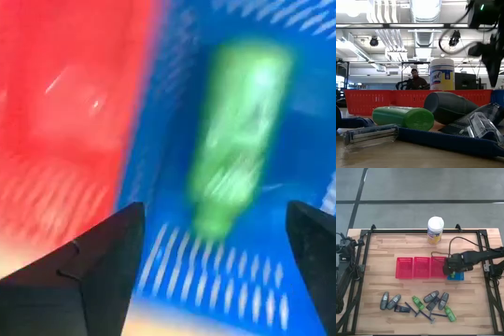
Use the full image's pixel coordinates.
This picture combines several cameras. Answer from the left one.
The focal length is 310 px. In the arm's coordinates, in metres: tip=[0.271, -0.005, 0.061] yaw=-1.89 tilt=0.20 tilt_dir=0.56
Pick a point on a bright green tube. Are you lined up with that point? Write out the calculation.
Bright green tube: at (237, 140)
Where the gripper would land: (227, 184)
Offset right in the picture ≈ 0.004 m
Offset up in the picture ≈ 0.021 m
Picture right, in the arm's axes = (cos(yaw), sin(yaw)) = (cos(-1.89), sin(-1.89)) = (-0.314, -0.949)
Picture up, in the arm's axes = (-sin(yaw), cos(yaw)) = (0.949, -0.314)
Move = offset right * picture right + offset up * picture up = 0.004 * (-0.314, -0.949) + 0.021 * (0.949, -0.314) = (0.019, -0.010) m
New position = tip + move = (0.271, -0.005) + (0.019, -0.010) = (0.290, -0.015) m
Distance to move = sqrt(0.019^2 + (-0.010)^2) = 0.021 m
Lined up (within 0.02 m)? 0.021 >= 0.02, so no
